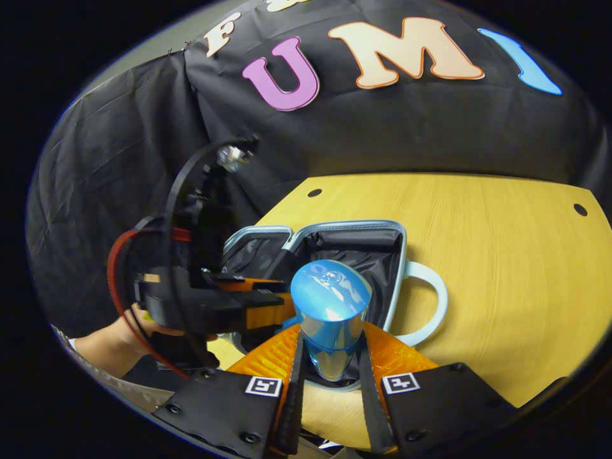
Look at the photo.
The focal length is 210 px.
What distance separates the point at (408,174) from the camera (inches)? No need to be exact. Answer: 24 inches
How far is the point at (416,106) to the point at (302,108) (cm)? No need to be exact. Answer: 37 centimeters
